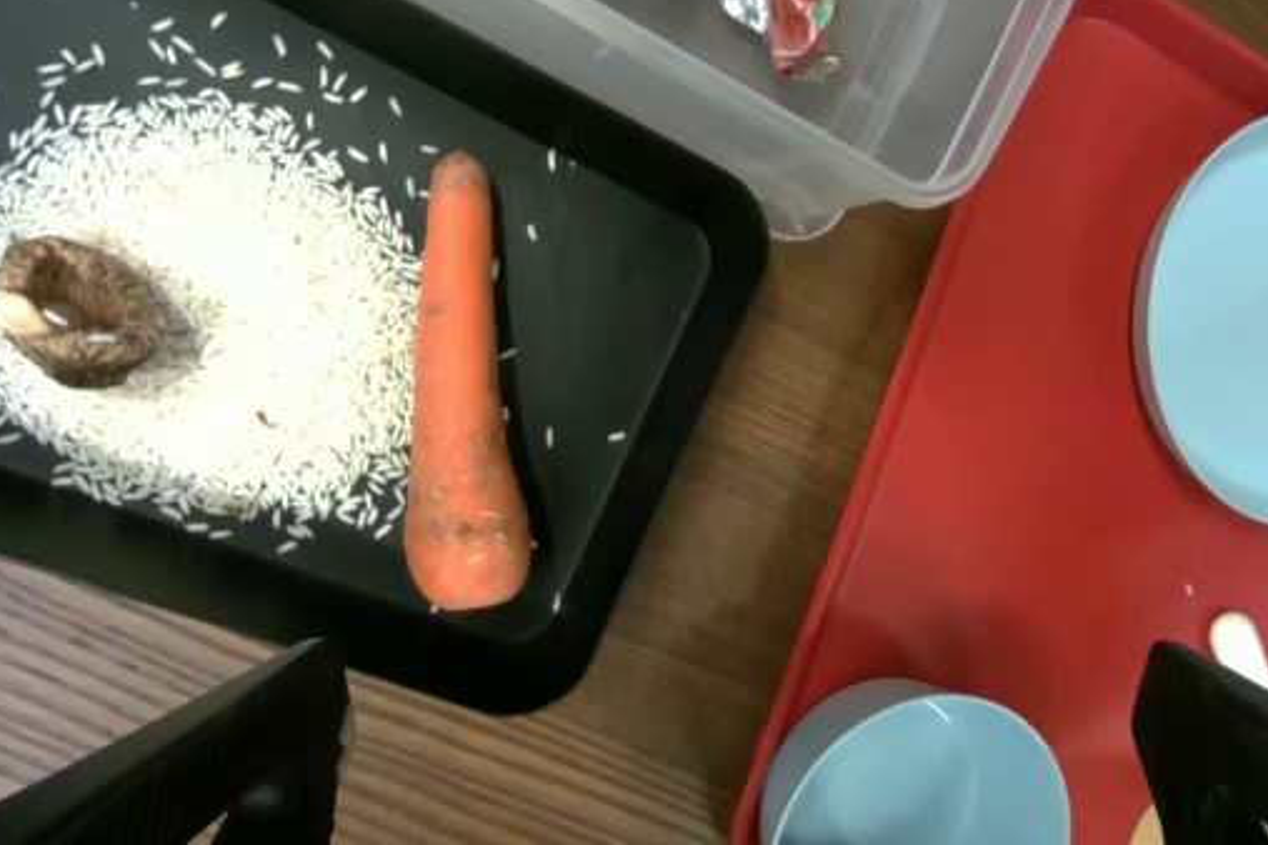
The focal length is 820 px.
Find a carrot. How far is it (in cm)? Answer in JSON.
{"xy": [466, 533], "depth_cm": 24.5}
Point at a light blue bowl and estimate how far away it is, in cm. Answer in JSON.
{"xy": [911, 766], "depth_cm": 33.0}
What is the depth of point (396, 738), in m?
0.281
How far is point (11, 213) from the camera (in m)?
0.240
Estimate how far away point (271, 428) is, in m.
0.259
